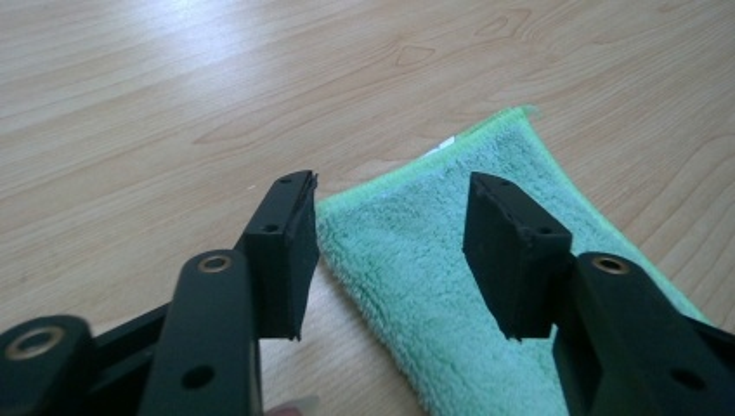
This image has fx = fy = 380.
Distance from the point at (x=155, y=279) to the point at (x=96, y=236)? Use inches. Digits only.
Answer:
1.3
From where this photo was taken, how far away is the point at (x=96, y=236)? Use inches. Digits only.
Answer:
6.1
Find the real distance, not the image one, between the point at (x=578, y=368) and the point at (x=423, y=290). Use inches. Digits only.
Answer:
3.3
